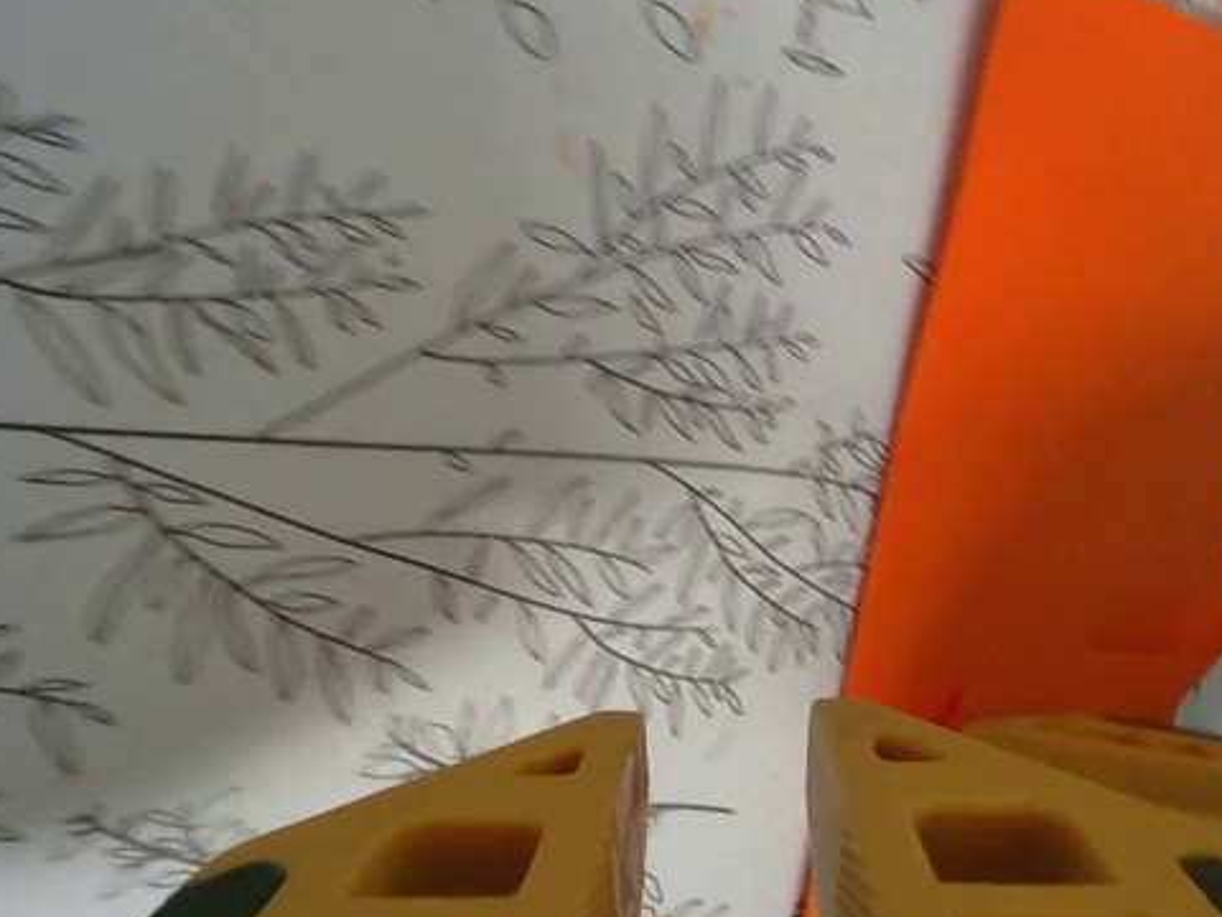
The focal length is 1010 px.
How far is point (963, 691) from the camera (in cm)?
15.8
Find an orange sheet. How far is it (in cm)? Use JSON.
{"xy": [1157, 161], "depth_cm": 15.0}
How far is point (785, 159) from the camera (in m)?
0.11
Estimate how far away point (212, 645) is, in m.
0.09
